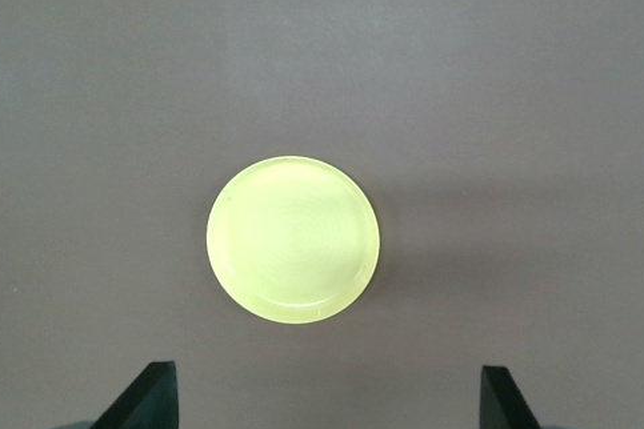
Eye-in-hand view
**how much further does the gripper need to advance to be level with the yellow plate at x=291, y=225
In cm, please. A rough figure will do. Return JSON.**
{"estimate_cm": 40}

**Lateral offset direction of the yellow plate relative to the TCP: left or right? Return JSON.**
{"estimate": "left"}

